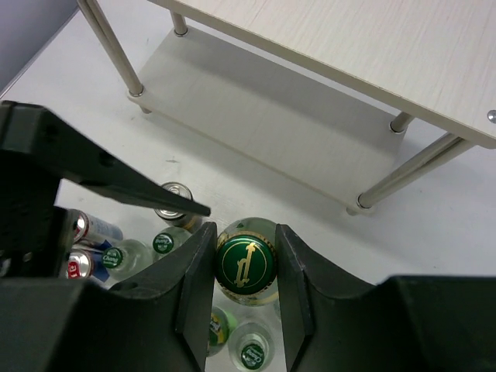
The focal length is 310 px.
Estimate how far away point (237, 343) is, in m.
0.385
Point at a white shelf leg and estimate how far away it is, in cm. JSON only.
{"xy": [94, 21], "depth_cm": 40.6}
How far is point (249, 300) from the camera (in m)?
0.126
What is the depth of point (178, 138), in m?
0.616
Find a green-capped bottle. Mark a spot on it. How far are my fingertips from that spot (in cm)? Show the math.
Where the fingertips would meet: pixel (245, 227), depth ≈ 14.9 cm
Green-capped bottle: pixel (245, 257), depth ≈ 11.5 cm
Forward = object depth - fingertip depth = 11.5 - 14.9 = -3.4 cm
Right of the fingertips ≈ 0.0 cm
Down from the fingertips ≈ 0.7 cm
Total distance = √(forward² + right² + down²) = √((-3.4)² + 0.0² + 0.7²) = 3.5 cm
